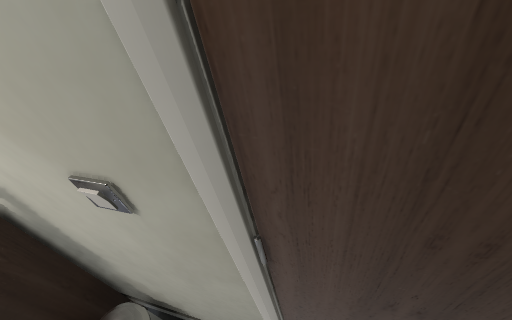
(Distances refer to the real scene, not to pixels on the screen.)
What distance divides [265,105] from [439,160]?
14.9 centimetres

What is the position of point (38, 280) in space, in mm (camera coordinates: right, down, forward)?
(-787, 436, 935)

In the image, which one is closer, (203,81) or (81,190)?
(203,81)

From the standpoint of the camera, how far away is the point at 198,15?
182mm

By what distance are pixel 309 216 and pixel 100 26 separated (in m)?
0.288

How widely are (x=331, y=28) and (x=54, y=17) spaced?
0.740 ft

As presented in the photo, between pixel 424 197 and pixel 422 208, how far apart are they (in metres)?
0.018

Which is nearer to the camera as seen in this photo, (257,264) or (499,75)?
(499,75)

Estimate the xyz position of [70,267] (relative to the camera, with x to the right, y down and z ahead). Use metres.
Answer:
(-0.751, 0.435, 1.046)

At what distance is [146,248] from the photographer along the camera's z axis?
2.082 ft

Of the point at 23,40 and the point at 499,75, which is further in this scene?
the point at 23,40

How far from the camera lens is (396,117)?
7.64 inches

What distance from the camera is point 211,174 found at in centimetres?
29.4

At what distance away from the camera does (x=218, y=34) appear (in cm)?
18.7

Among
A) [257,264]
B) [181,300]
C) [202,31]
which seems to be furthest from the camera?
[181,300]

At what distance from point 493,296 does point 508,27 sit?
1.190 ft

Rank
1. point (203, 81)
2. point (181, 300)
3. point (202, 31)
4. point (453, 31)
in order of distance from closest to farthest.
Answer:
point (453, 31) → point (202, 31) → point (203, 81) → point (181, 300)

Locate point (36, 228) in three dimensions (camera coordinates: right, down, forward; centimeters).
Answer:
(-71.0, 22.2, 83.6)

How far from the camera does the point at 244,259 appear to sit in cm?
45.6

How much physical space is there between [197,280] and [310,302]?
31.8 cm

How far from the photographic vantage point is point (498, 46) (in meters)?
0.145

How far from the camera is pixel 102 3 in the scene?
179 millimetres

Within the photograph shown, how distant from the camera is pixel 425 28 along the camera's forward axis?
14.9cm
